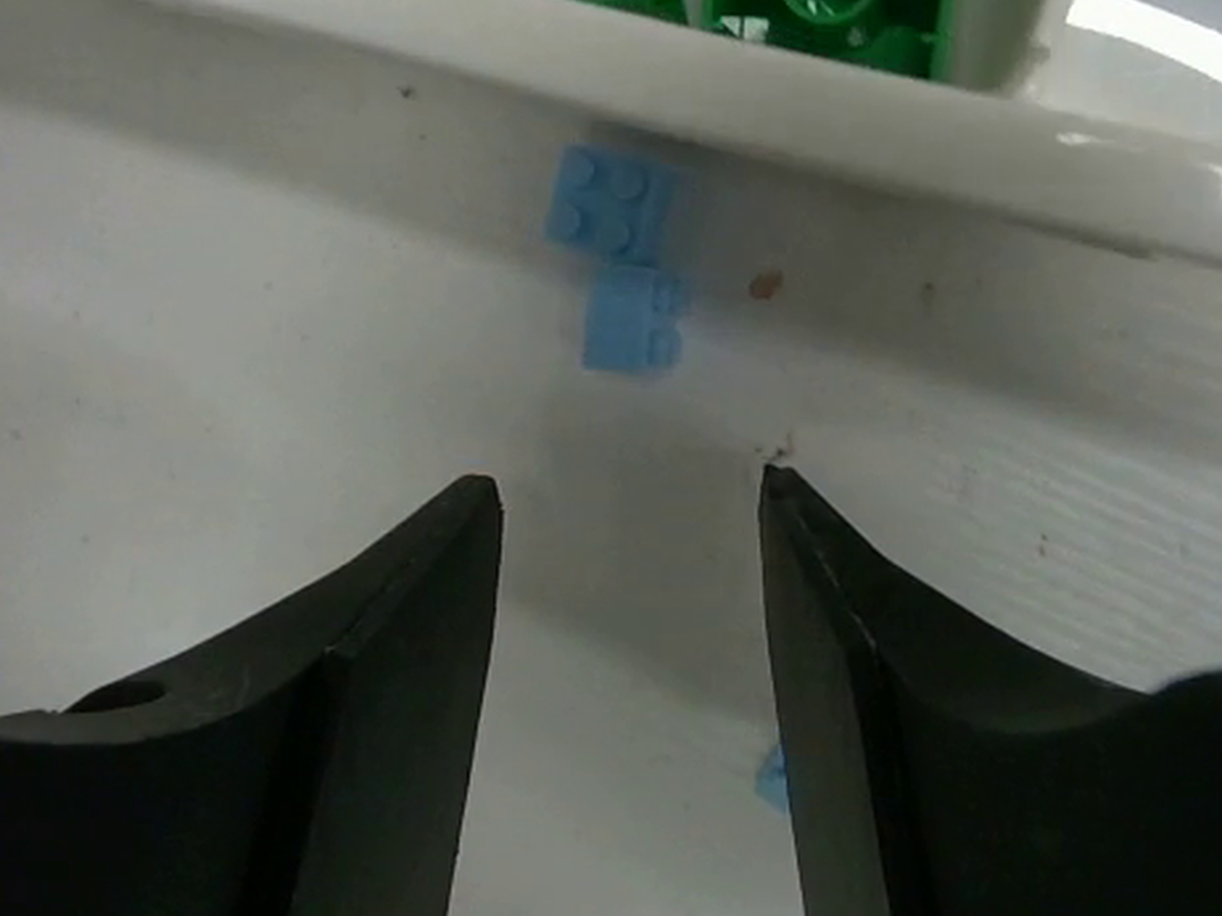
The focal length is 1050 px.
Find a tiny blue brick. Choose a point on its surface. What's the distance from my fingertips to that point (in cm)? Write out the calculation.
Where the fingertips would meet: pixel (628, 496), depth ≈ 14.9 cm
Tiny blue brick: pixel (611, 207), depth ≈ 16.0 cm
Forward = object depth − fingertip depth = 16.0 − 14.9 = 1.1 cm
Right of the fingertips ≈ -0.3 cm
Down from the fingertips ≈ -4.3 cm
Distance = √(forward² + right² + down²) = √(1.1² + (-0.3)² + (-4.3)²) = 4.4 cm
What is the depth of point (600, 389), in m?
0.171
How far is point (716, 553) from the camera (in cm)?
16.7
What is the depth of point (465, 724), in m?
0.126
